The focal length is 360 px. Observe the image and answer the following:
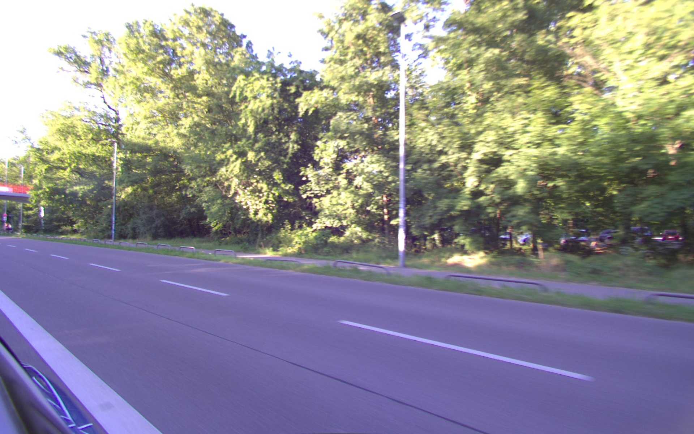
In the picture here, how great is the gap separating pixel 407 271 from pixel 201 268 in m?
6.62

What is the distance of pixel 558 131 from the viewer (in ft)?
35.2

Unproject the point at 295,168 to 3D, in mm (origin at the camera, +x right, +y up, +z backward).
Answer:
(-2750, 2745, -21404)

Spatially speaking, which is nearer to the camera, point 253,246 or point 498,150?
point 498,150

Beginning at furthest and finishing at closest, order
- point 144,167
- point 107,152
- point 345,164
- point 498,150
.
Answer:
point 107,152 > point 144,167 > point 345,164 > point 498,150

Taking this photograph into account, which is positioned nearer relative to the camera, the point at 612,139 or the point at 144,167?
the point at 612,139

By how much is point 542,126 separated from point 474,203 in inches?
123

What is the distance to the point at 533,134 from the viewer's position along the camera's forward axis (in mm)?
11359

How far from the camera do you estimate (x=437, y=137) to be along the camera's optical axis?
506 inches

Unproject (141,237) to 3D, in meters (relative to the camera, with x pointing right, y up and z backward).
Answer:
(-17.65, -1.82, -31.85)

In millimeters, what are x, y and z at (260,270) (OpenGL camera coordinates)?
(-2455, -1592, -10853)

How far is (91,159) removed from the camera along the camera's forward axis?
3820 cm

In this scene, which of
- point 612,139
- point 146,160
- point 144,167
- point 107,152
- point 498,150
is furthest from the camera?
point 107,152

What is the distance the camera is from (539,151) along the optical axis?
35.9 feet

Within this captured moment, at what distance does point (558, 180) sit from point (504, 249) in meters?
5.55

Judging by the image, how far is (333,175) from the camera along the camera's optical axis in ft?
62.3

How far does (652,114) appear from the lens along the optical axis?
33.0 ft

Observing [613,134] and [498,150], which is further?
[498,150]

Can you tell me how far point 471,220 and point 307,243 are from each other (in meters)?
7.81

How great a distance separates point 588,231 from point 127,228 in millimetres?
34479

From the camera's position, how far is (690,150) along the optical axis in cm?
997

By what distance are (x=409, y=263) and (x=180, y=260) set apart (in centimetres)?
874

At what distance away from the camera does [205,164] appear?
21.1 metres
